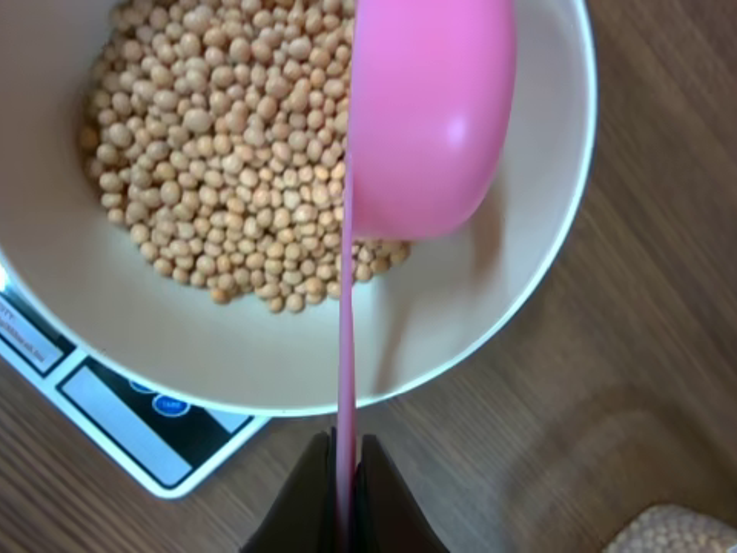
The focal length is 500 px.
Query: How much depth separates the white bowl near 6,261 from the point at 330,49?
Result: approximately 5.4 cm
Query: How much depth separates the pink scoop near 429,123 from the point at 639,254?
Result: approximately 16.2 cm
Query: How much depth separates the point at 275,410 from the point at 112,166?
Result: approximately 3.3 cm
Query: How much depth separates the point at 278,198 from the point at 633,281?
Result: approximately 8.8 cm
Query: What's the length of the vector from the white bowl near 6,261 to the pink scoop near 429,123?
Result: approximately 10.7 cm
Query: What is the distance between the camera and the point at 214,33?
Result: approximately 16.1 cm
